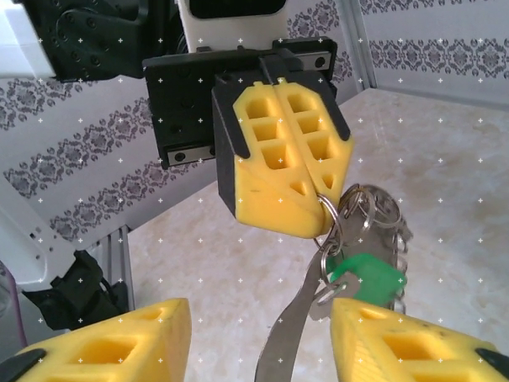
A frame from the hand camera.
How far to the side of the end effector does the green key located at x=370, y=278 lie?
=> Around 4.4cm right.
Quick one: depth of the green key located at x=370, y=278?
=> 13.1cm or so.
